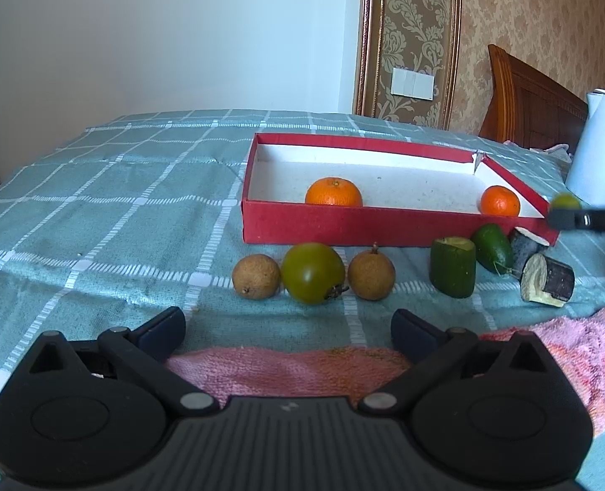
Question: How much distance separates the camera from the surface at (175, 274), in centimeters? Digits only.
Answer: 18.5

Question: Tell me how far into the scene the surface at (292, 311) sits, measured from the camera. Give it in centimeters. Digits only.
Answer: 16.9

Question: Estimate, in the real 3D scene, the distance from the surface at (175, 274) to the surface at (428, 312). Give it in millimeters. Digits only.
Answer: 158

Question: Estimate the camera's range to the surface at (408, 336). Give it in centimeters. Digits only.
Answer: 12.2

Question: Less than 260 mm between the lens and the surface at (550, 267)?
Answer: yes

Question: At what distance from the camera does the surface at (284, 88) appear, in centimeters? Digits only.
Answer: 87.2

